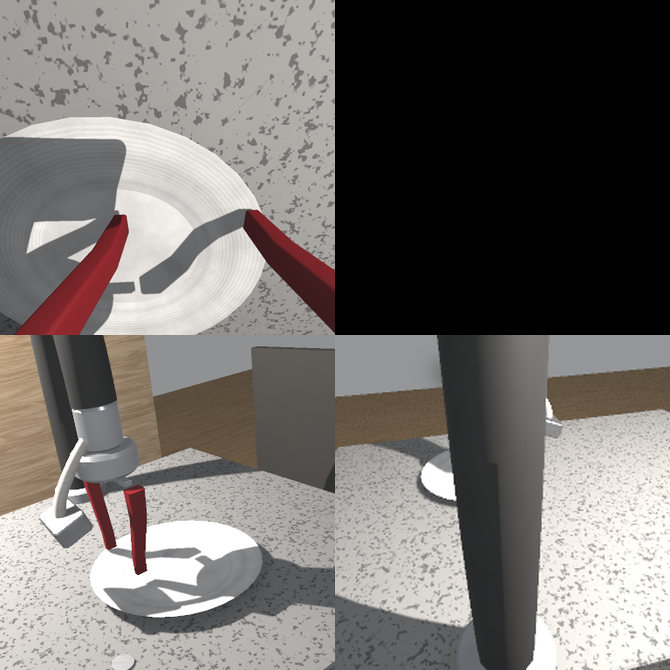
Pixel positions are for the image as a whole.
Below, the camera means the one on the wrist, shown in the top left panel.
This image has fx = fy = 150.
The segment joining the plate at x=164, y=207 and pixel x=267, y=205 has a length of 0.078 m.
The camera is separated from the plate at x=164, y=207 by 0.102 m.
Measured from the camera, pixel x=173, y=109 is 0.084 m away.
Measured from the camera, pixel x=133, y=72 is 0.077 m away.
Of pixel x=267, y=205 and pixel x=144, y=16, the camera is farther from pixel x=267, y=205.
The nearer to the camera, of pixel x=295, y=301 and pixel x=301, y=155, is pixel x=301, y=155.
